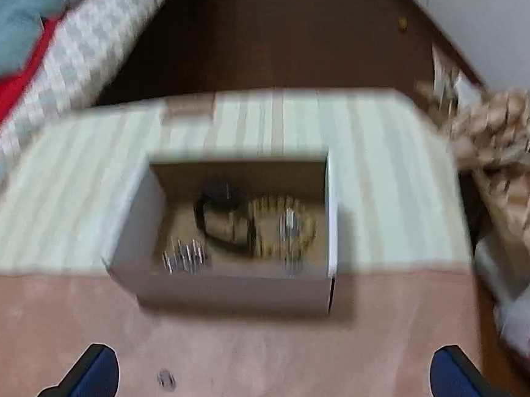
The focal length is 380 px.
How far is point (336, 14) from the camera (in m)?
1.627
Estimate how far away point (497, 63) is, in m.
0.978
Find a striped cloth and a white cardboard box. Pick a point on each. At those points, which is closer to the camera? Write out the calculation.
Striped cloth: pixel (60, 207), depth ≈ 42.0 cm
White cardboard box: pixel (230, 284), depth ≈ 29.3 cm
Comparison: 29.3 < 42.0
Closer to the camera: white cardboard box
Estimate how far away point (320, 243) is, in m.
0.358
